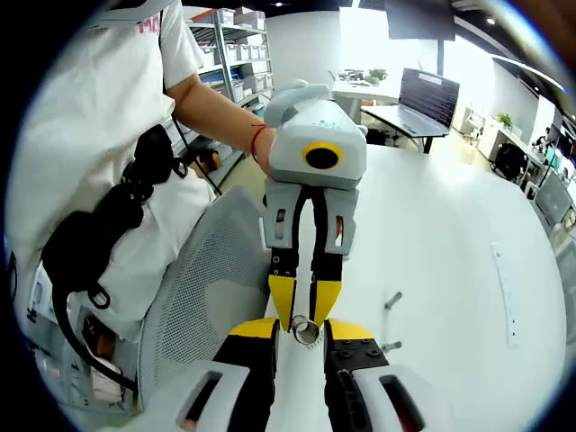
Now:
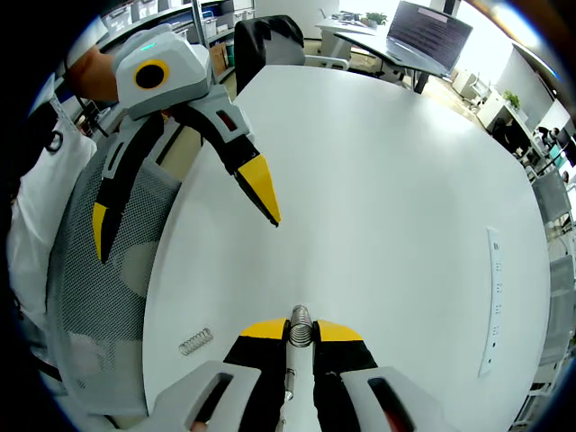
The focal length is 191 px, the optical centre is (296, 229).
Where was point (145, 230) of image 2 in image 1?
[256, 265]
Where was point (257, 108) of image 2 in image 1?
hidden
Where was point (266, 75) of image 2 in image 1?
hidden
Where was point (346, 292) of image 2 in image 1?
[407, 289]
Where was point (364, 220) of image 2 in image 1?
[409, 249]
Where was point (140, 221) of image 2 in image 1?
[253, 257]
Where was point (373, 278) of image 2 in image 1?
[420, 280]
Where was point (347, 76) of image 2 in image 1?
[375, 149]
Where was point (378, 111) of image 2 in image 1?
[402, 177]
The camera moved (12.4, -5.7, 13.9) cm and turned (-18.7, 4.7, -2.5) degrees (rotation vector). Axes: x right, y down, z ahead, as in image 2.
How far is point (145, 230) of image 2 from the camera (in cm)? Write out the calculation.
Match in image 1: (256, 265)
Lens distortion: too large to triangulate
Estimated depth ≈ 23.0 cm
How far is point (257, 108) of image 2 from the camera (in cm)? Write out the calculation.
Match in image 1: hidden, so can't triangulate
Estimated depth ≈ 32.0 cm
